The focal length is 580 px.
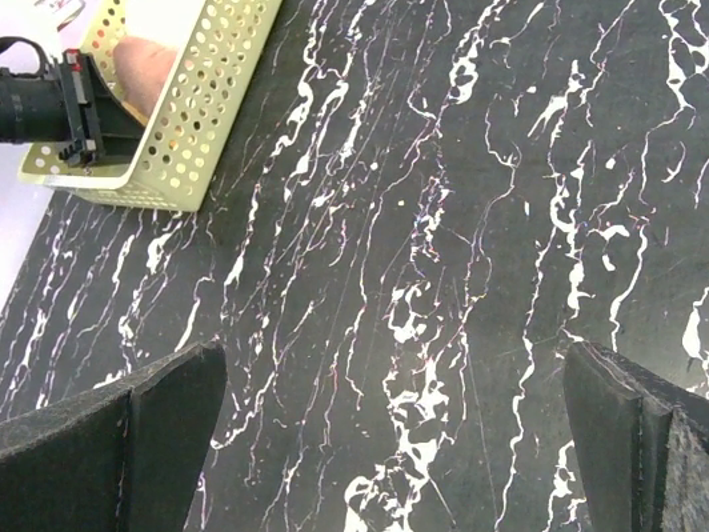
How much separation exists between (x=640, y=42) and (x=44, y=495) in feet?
1.358

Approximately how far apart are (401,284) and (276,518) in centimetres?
18.4

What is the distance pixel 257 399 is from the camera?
453 mm

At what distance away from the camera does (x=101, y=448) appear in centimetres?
9.4

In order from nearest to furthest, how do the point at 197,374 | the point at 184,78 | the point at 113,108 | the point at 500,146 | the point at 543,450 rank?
the point at 197,374, the point at 543,450, the point at 500,146, the point at 184,78, the point at 113,108

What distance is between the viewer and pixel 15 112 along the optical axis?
53.7 centimetres

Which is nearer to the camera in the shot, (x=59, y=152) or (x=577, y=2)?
(x=577, y=2)

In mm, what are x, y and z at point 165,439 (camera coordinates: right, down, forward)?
(-36, 34, 116)

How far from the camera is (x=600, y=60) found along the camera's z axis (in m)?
0.383

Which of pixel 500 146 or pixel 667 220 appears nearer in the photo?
pixel 667 220

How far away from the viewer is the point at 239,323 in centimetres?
49.5

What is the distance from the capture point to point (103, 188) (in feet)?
1.828

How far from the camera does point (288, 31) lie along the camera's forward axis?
0.614 meters

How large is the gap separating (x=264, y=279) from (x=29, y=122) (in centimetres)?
25.4

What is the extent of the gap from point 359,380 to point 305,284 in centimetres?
10.0

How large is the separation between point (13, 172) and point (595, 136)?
0.706m

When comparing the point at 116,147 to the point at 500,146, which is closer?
the point at 500,146

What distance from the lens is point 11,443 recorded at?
84mm

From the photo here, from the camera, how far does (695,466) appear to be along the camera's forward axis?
0.076m

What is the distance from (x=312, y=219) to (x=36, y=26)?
31.2 cm

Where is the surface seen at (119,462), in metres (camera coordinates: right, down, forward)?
(-0.038, 0.032, 0.099)

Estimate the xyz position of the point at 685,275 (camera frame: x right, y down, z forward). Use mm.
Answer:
(184, 5, 301)

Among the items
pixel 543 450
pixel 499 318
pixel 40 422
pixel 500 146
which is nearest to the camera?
pixel 40 422
